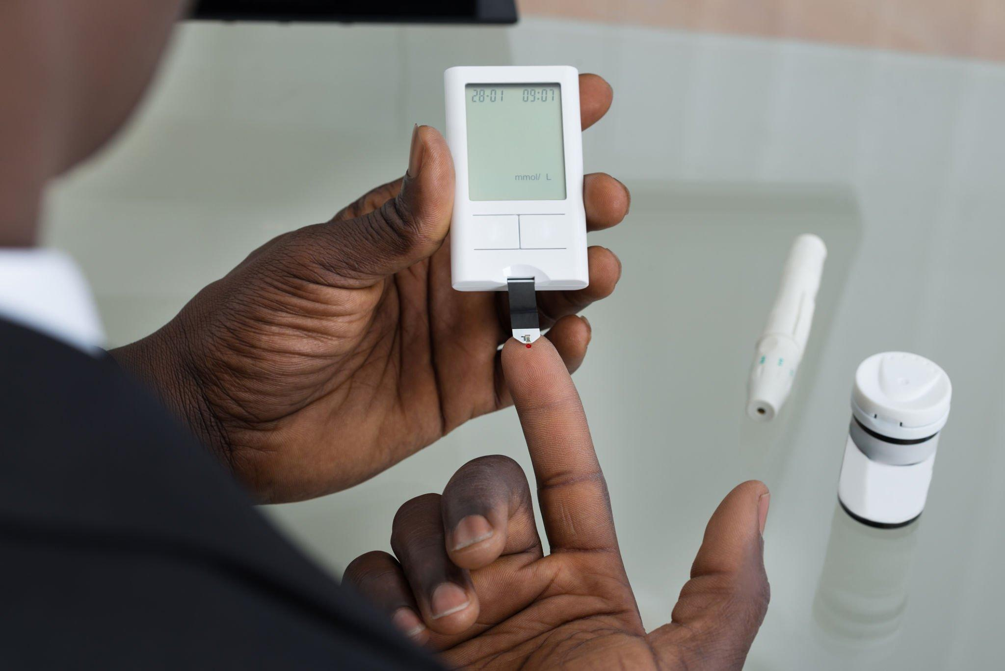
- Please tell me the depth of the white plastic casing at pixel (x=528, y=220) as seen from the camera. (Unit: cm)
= 51.9
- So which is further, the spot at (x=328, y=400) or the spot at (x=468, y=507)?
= spot at (x=328, y=400)
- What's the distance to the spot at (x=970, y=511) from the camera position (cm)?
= 56.3
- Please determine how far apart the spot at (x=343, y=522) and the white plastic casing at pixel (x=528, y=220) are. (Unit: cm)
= 15.7
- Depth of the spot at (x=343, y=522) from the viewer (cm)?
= 57.4
